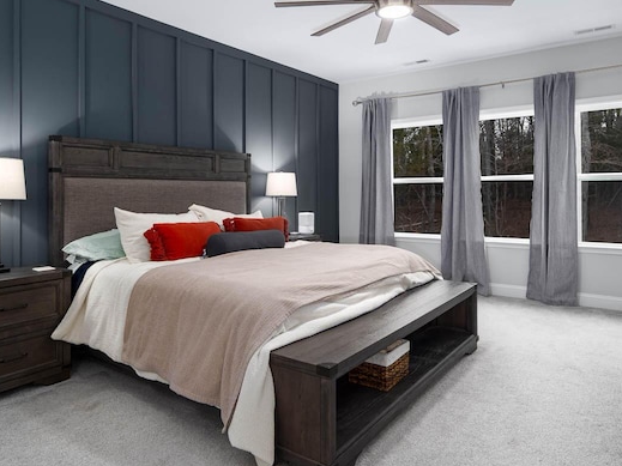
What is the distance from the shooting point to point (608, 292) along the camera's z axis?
457cm

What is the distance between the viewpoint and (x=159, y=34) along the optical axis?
4.17 meters

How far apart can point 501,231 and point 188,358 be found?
13.8 ft

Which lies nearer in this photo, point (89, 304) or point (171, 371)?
point (171, 371)

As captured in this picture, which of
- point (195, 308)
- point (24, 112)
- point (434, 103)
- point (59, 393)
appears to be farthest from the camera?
point (434, 103)

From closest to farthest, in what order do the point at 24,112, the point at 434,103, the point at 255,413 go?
the point at 255,413 → the point at 24,112 → the point at 434,103

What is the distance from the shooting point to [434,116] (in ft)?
18.3

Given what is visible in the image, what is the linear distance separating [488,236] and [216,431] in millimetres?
4140

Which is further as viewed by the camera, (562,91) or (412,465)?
(562,91)

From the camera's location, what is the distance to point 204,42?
4.53m

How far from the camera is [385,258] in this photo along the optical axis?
10.6ft

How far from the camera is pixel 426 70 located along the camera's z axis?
5607mm

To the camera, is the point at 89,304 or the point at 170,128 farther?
the point at 170,128

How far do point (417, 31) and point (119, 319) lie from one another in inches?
142

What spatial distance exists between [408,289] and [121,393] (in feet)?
6.25

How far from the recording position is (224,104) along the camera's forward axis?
4786 millimetres

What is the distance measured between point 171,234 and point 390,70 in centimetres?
370

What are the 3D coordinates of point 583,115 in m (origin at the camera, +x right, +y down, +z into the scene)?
(2.80, -1.21, 4.77)

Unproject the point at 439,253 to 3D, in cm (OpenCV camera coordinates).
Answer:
(157, 25, 570)

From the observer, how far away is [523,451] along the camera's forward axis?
204 centimetres

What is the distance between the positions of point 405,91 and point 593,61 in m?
2.03

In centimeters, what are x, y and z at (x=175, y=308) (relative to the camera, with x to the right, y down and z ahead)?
(-70, 39, 243)

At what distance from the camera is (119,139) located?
390 centimetres
